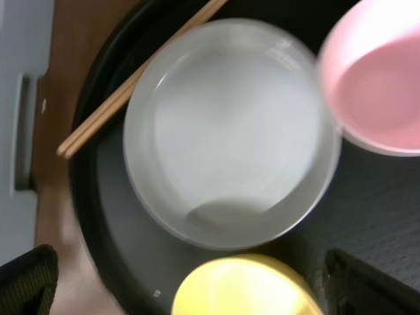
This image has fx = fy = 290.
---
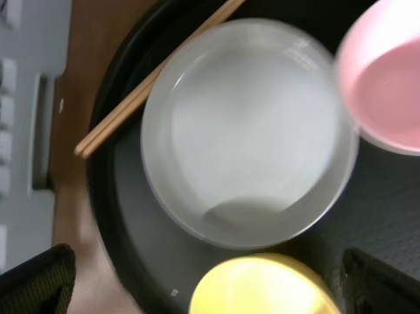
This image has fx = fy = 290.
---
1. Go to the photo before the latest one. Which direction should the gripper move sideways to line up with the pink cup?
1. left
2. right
2. right
